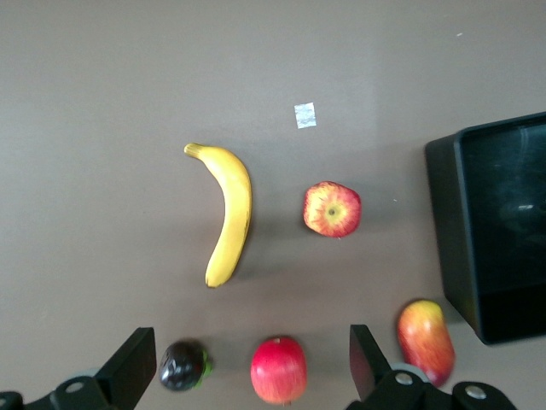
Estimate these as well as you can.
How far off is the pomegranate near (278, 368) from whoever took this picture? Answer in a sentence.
Looking through the camera, the pomegranate near (278, 368) is about 40.9 cm away.
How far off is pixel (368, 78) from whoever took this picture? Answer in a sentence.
Looking through the camera, pixel (368, 78) is about 41.9 cm away.
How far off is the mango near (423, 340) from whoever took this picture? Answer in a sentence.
Looking through the camera, the mango near (423, 340) is about 41.8 cm away.
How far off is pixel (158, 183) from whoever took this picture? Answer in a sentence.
Looking through the camera, pixel (158, 183) is about 44.4 cm away.
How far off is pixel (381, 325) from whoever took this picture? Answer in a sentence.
Looking through the camera, pixel (381, 325) is about 46.6 cm away.
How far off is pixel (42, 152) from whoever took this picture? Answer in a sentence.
Looking through the camera, pixel (42, 152) is about 44.0 cm away.
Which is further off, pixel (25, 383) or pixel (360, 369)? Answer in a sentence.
Between pixel (25, 383) and pixel (360, 369), the one lying at greater depth is pixel (25, 383).
